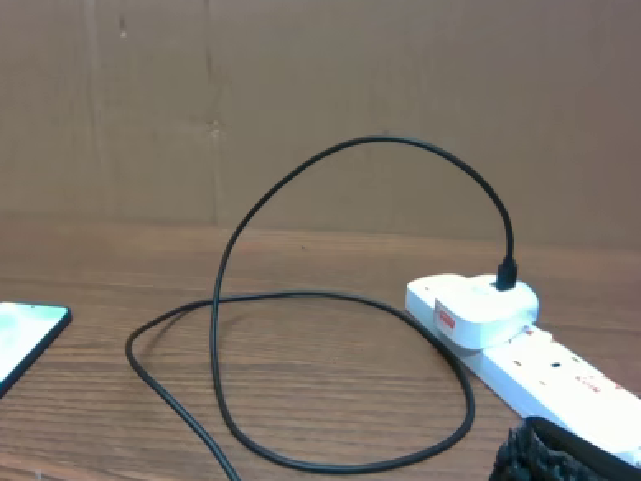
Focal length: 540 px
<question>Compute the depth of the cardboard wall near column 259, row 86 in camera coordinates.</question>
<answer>Around 58.5 centimetres.</answer>
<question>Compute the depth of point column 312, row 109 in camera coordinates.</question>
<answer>Around 59.1 centimetres.</answer>
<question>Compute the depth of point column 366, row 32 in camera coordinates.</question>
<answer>Around 55.7 centimetres.</answer>
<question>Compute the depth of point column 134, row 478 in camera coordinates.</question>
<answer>Around 30.2 centimetres.</answer>
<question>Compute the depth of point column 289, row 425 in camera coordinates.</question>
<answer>Around 35.0 centimetres.</answer>
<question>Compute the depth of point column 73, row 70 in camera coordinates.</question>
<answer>Around 59.0 centimetres.</answer>
